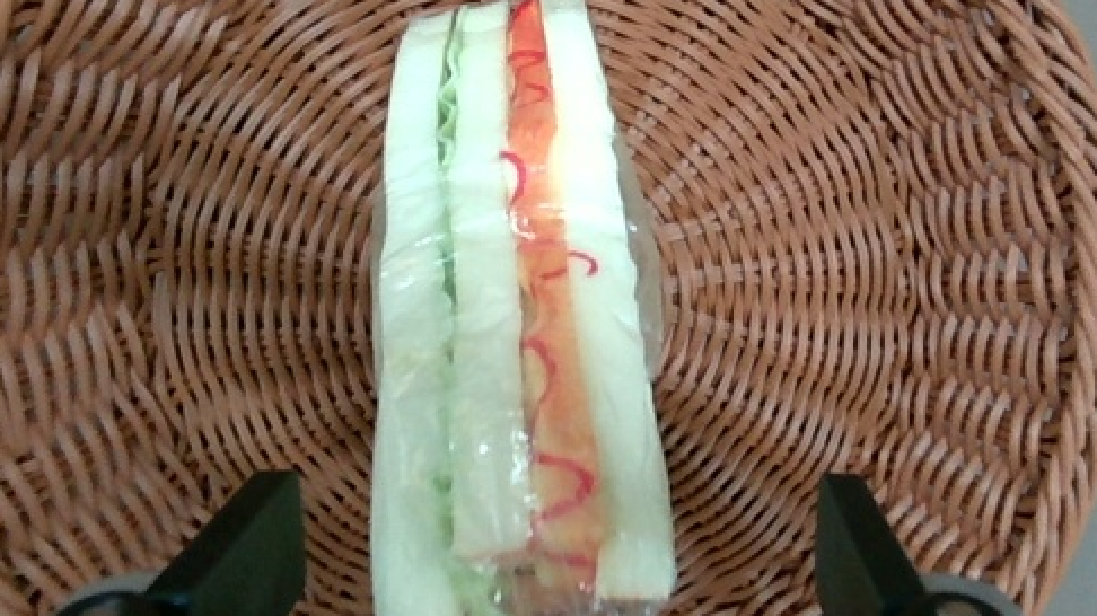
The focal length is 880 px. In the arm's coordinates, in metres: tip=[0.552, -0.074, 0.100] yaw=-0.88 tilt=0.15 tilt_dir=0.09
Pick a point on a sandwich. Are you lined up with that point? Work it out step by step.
Sandwich: pixel (518, 330)
Where the gripper would land: (566, 488)
Offset right in the picture ≈ -0.008 m
Offset up in the picture ≈ 0.031 m
Picture right, in the arm's axes = (cos(yaw), sin(yaw)) = (cos(-0.88), sin(-0.88)) = (0.637, -0.771)
Picture up, in the arm's axes = (-sin(yaw), cos(yaw)) = (0.771, 0.637)
Move = offset right · picture right + offset up · picture up = -0.008 · (0.637, -0.771) + 0.031 · (0.771, 0.637) = (0.019, 0.026) m
Target = tip + move = (0.552, -0.074) + (0.019, 0.026) = (0.571, -0.048) m
Distance to move = √(0.019² + 0.026²) = 0.032 m
Lined up (within 0.02 m)? 0.032 ≥ 0.02, so no
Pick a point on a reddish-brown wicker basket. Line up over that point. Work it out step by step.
Reddish-brown wicker basket: pixel (922, 104)
Where the gripper would land: (566, 488)
Offset right in the picture ≈ 0.100 m
Offset up in the picture ≈ 0.076 m
Picture right, in the arm's axes = (cos(yaw), sin(yaw)) = (cos(-0.88), sin(-0.88)) = (0.637, -0.771)
Picture up, in the arm's axes = (-sin(yaw), cos(yaw)) = (0.771, 0.637)
Move = offset right · picture right + offset up · picture up = 0.100 · (0.637, -0.771) + 0.076 · (0.771, 0.637) = (0.122, -0.029) m
Target = tip + move = (0.552, -0.074) + (0.122, -0.029) = (0.674, -0.103) m
Distance to move = √(0.122² + (-0.029)²) = 0.125 m
Lined up before moving (within 0.02 m)? 0.125 ≥ 0.02, so no
